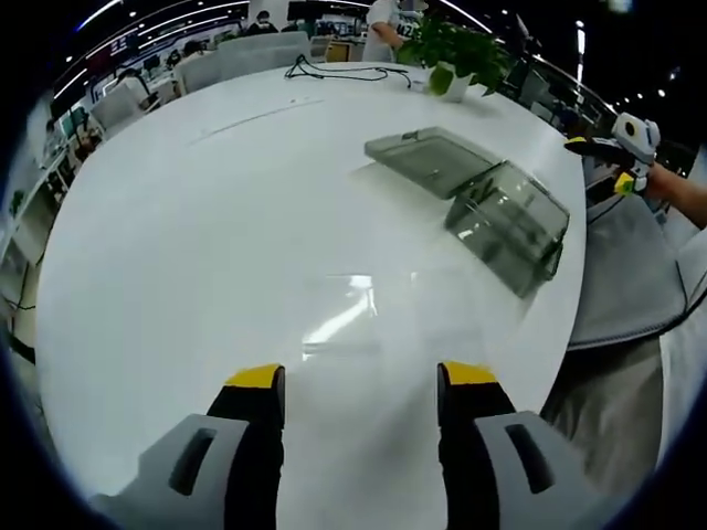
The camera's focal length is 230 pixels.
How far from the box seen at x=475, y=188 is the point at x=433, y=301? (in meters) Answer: 0.140 meters
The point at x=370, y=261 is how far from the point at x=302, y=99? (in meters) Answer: 0.435 meters
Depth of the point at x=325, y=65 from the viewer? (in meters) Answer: 0.730 meters
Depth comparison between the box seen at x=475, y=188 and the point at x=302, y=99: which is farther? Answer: the point at x=302, y=99
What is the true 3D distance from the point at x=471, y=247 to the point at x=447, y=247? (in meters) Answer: 0.025 meters
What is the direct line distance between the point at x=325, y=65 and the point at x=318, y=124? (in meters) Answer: 0.756 meters
